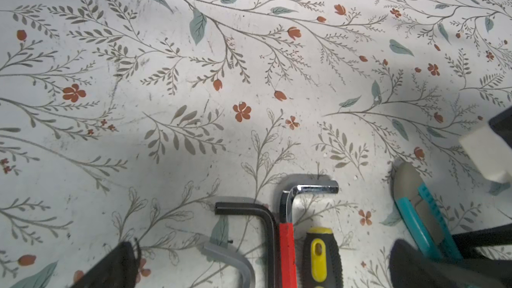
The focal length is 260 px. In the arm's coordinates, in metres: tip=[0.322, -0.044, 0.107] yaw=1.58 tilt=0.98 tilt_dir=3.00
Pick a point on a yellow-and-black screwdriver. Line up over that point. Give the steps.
Yellow-and-black screwdriver: pixel (321, 271)
Where the gripper would land: (230, 257)
Offset right in the picture: about 0.057 m
Offset up in the picture: about -0.009 m
Picture right, in the arm's axes = (cos(yaw), sin(yaw)) = (cos(1.58), sin(1.58)) = (-0.009, 1.000)
Picture up, in the arm's axes = (-sin(yaw), cos(yaw)) = (-1.000, -0.009)
Move = offset right * picture right + offset up * picture up = 0.057 * (-0.009, 1.000) + (-0.009) * (-1.000, -0.009) = (0.008, 0.057) m
Target = tip + move = (0.322, -0.044) + (0.008, 0.057) = (0.330, 0.013) m
Length of the move = sqrt(0.008^2 + 0.057^2) = 0.058 m
Lined up already (within 0.02 m)? 0.058 >= 0.02, so no
